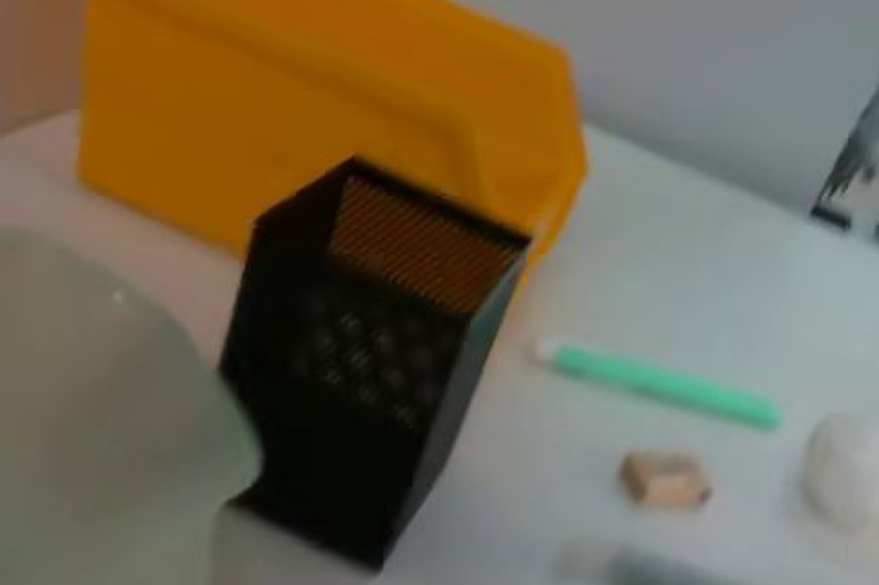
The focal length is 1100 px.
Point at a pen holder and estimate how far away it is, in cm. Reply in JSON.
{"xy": [378, 287], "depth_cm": 32.5}
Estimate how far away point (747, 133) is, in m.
0.846
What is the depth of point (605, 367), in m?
0.510
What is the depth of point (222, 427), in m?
0.334
